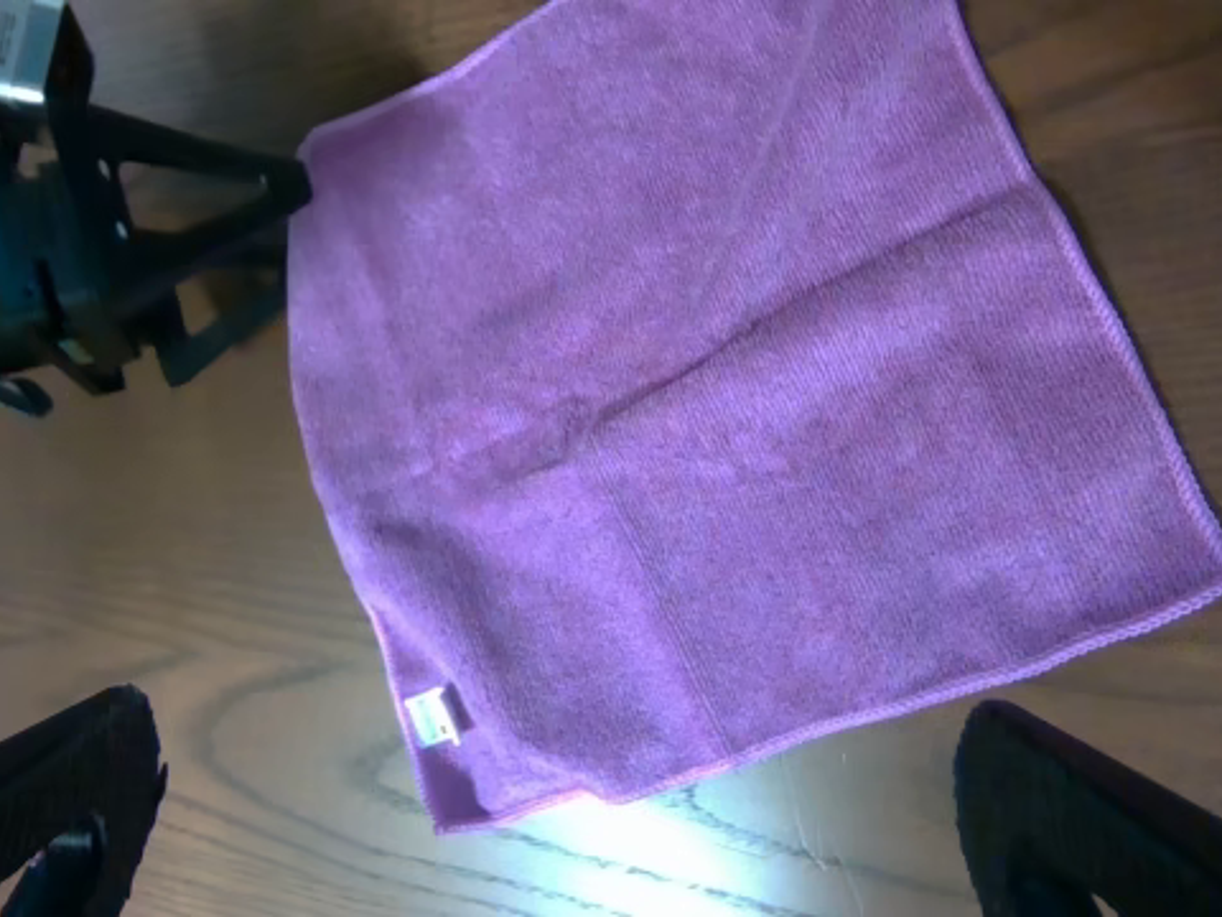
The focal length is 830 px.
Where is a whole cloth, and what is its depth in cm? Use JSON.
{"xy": [734, 406], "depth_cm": 29.0}
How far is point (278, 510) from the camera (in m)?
0.373
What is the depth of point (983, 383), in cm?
25.9
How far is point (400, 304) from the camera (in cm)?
34.4
